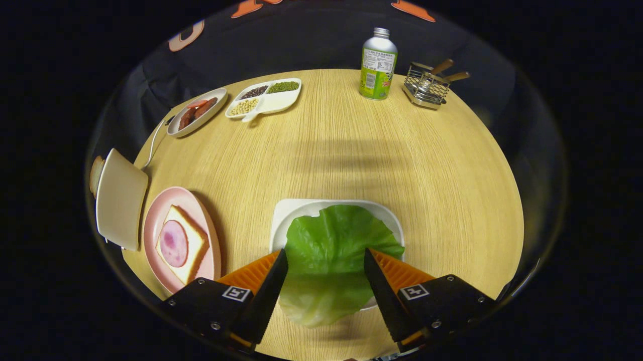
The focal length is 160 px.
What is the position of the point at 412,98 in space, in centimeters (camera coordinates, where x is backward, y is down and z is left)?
(-26.1, -21.3, -17.8)

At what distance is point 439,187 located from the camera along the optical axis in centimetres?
19.1

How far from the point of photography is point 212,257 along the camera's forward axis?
13.6 centimetres

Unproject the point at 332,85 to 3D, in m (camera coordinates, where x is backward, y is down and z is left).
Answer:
(-0.306, -0.265, -0.013)

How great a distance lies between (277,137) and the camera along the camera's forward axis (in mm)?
244

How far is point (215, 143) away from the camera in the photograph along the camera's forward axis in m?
0.254

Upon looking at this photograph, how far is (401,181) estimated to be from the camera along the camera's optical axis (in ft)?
0.654

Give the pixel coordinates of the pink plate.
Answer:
[156, 220]

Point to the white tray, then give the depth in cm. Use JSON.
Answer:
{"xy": [286, 210], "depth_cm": 18.1}

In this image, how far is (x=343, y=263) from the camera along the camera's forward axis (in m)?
0.138

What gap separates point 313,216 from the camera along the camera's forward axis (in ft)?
0.560

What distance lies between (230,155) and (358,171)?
20.5cm

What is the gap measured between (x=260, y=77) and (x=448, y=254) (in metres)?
0.658

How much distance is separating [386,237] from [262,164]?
0.192m

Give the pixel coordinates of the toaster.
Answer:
(120, 198)

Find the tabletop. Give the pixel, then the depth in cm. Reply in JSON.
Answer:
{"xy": [351, 140], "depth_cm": 23.0}

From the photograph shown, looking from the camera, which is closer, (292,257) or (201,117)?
(292,257)

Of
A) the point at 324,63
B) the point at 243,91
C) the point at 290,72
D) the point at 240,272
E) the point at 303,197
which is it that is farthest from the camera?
the point at 324,63

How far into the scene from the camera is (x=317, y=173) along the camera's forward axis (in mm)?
211

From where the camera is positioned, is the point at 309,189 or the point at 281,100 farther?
the point at 281,100
